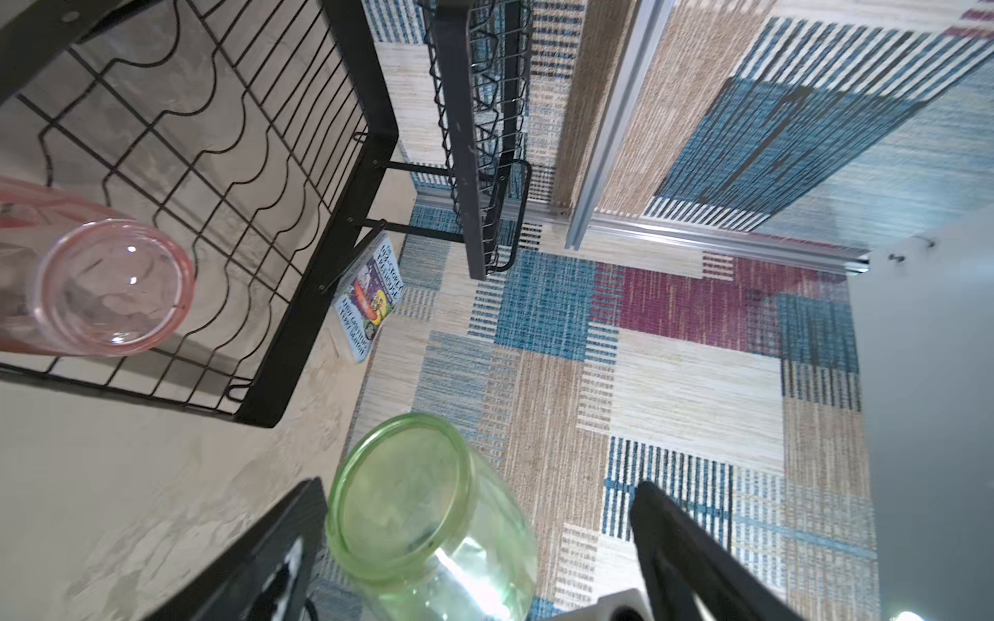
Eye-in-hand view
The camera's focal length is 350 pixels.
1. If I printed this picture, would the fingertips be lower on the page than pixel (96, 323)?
yes
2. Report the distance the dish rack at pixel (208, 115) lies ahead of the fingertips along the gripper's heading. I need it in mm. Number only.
270
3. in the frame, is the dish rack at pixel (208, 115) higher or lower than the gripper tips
higher
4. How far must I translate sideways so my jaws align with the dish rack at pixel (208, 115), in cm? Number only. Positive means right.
-23.2
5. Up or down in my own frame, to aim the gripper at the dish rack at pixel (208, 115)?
up
